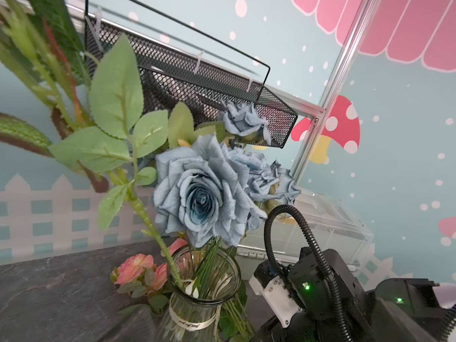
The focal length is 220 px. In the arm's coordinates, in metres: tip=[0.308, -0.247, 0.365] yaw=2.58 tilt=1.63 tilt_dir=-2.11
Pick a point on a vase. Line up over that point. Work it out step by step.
Vase: pixel (186, 329)
Spot straight below the gripper: below the picture
Offset right in the picture ≈ -0.033 m
Offset up in the picture ≈ 0.137 m
Picture right, in the arm's axes = (cos(yaw), sin(yaw)) = (cos(2.58), sin(2.58)) = (-0.846, 0.533)
Picture up, in the arm's axes = (-sin(yaw), cos(yaw)) = (-0.533, -0.846)
Move = offset right × picture right + offset up × picture up = -0.033 × (-0.846, 0.533) + 0.137 × (-0.533, -0.846) = (-0.045, -0.133) m
Target = tip + move = (0.308, -0.247) + (-0.045, -0.133) = (0.263, -0.380) m
Distance to move = √((-0.045)² + (-0.133)²) = 0.140 m
Lined up before moving (within 0.02 m)? 0.140 ≥ 0.02, so no
